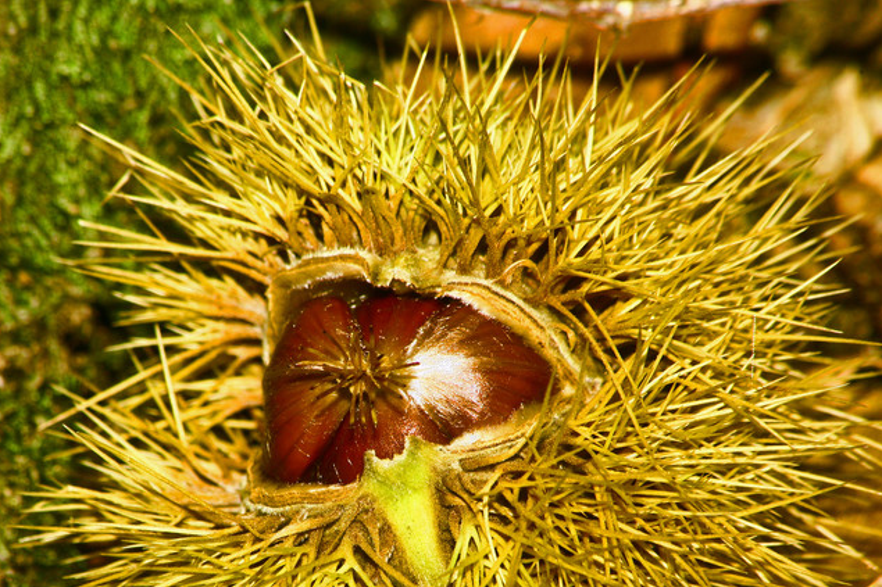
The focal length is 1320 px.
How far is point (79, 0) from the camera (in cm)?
13.9
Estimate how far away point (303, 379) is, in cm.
11.3
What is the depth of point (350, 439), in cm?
11.2
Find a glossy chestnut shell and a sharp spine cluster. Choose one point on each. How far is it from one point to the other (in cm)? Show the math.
Glossy chestnut shell: pixel (388, 380), depth ≈ 11.0 cm
Sharp spine cluster: pixel (484, 523), depth ≈ 10.7 cm
Gap across the image ≈ 1.4 cm
Depth gap = 11.0 - 10.7 = 0.3 cm
Total distance = √(gap across the image² + depth gap²) = √(1.4² + 0.3²) = 1.4 cm
